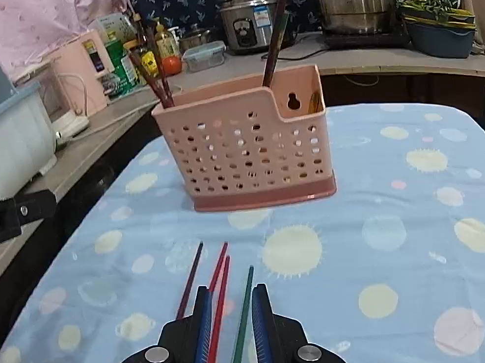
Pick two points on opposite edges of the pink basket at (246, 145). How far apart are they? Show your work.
Real span ≈ 15.8 cm
Edges: (233, 79), (257, 207)
Apparent span = sqrt((257 - 233)^2 + (207 - 79)^2) = 130 px
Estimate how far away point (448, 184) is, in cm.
29.9
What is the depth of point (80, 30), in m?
0.930
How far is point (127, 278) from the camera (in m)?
0.341
